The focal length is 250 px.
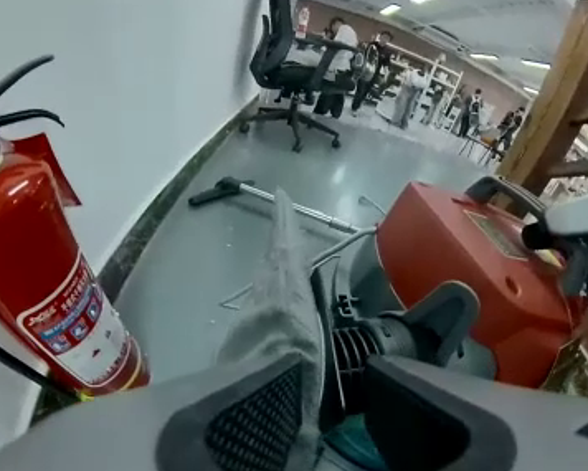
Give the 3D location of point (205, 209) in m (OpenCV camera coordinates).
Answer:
(-0.290, -0.086, 0.807)

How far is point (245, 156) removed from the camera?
120.7 centimetres

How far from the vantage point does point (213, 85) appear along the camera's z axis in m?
0.948

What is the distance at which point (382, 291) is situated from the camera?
0.192 m

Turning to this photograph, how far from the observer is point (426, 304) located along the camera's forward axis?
4.73 inches

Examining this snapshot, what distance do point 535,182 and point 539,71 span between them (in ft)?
18.199

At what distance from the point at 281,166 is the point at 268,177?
157mm

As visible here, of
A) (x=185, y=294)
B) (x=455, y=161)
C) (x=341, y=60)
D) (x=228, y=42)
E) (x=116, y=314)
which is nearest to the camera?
(x=116, y=314)

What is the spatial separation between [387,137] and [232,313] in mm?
2303

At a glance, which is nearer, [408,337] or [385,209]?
[408,337]

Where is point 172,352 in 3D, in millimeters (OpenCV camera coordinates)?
(-242, 228, 448)

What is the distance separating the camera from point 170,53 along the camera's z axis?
0.542 meters

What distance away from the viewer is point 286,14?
1.012 metres

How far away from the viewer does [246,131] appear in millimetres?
1498

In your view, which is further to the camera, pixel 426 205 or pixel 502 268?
pixel 426 205

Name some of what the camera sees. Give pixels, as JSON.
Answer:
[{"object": "dust bag", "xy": [273, 291]}, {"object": "inlet", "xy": [349, 326]}]

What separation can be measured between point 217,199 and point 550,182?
1236 millimetres

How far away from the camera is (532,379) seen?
10.8cm
